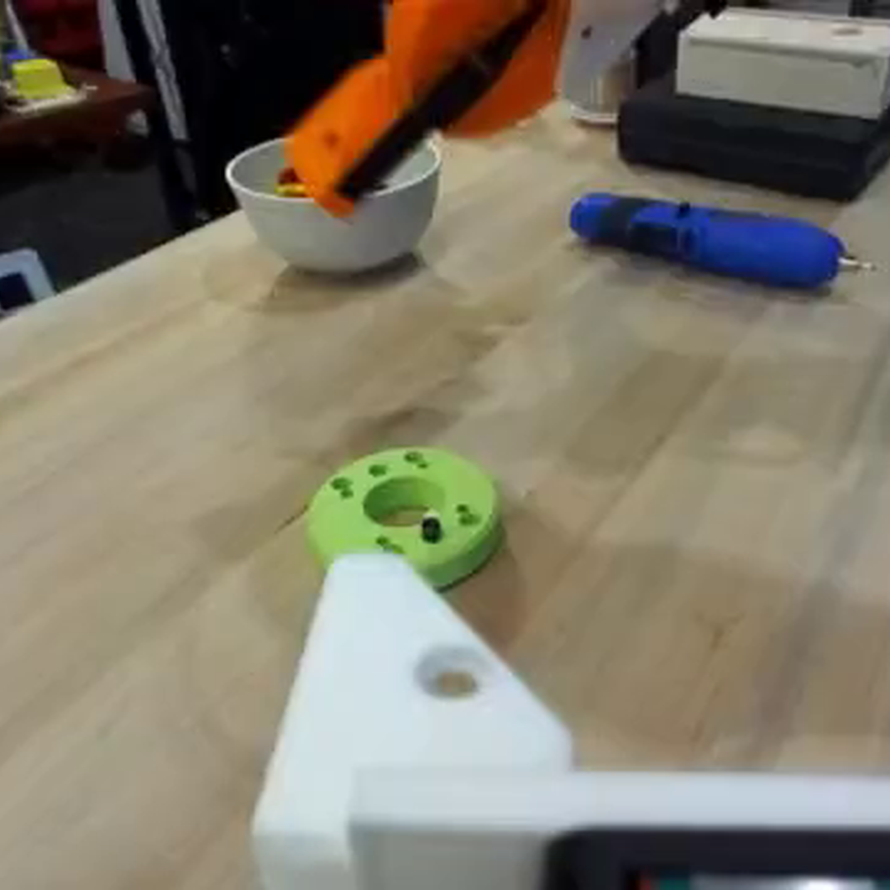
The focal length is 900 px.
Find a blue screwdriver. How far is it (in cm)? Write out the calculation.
Pixel: (708, 238)
Edges: (568, 216), (844, 262)
Span in pixels = sqrt((844 - 568)^2 + (262 - 216)^2) = 280 px
Physical span ≈ 20.7 cm
Distance = focal length * physical span / span in pixels = 900 * 20.7 / 280 = 66.5 cm
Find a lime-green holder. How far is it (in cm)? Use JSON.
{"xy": [404, 510], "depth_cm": 43.9}
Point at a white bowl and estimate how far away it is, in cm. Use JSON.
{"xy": [347, 241], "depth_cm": 61.3}
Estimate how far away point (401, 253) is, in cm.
65.5
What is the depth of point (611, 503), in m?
0.450
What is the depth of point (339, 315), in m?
0.613
